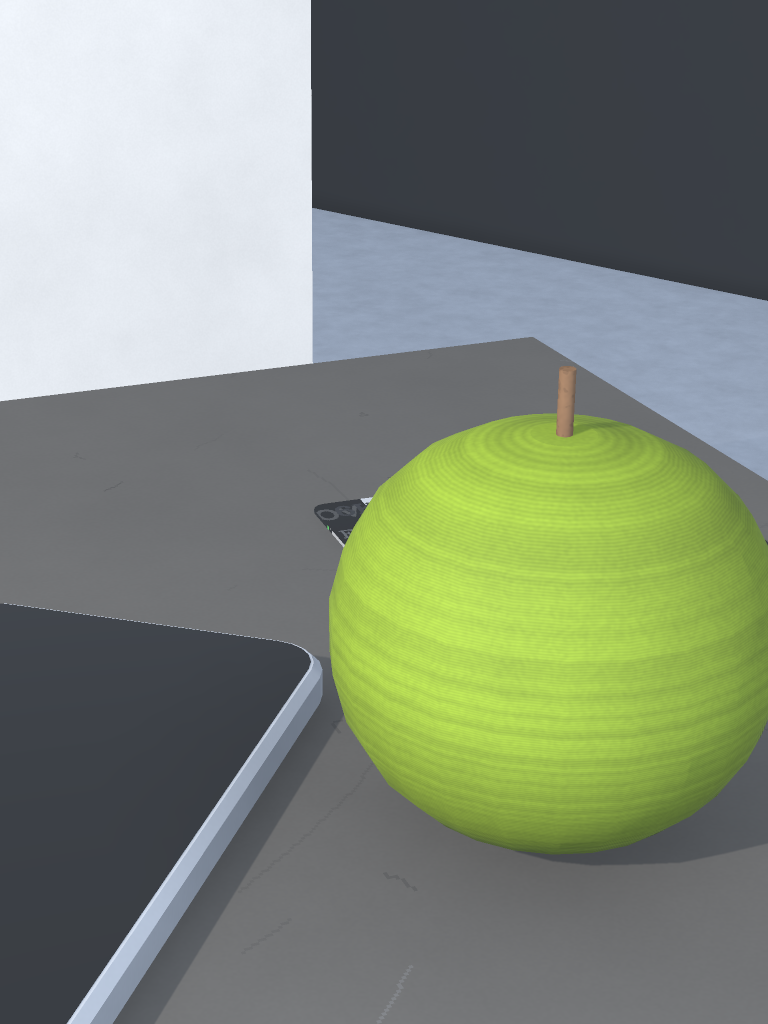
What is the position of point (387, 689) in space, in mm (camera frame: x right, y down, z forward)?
(1, 25, 262)

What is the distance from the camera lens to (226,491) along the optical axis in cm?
42.0

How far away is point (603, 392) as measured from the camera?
486 mm

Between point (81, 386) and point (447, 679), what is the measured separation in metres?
0.474

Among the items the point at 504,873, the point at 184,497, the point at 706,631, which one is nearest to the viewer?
the point at 706,631

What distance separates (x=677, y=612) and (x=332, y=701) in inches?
3.66

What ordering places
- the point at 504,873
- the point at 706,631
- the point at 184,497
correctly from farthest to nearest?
the point at 184,497, the point at 504,873, the point at 706,631

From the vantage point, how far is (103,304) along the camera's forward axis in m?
0.698

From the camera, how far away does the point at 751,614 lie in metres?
0.261

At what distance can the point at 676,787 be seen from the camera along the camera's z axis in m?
0.261

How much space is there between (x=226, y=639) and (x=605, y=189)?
145.60 inches

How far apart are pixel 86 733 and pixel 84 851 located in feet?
0.114

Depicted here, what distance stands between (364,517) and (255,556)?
0.368 feet

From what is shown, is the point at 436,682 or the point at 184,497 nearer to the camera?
the point at 436,682

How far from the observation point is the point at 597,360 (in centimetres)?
339.3

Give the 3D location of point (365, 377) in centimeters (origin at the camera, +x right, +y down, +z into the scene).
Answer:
(-0.5, -3.6, 49.6)

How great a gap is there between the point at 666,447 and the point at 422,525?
4.0 centimetres

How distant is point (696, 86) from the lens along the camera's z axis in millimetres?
3720

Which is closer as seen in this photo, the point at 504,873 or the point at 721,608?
the point at 721,608

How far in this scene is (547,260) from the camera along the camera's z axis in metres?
4.038

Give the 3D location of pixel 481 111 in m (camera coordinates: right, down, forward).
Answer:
(0.215, -0.883, 4.070)

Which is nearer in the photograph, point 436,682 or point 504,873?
point 436,682

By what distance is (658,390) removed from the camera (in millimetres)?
3240
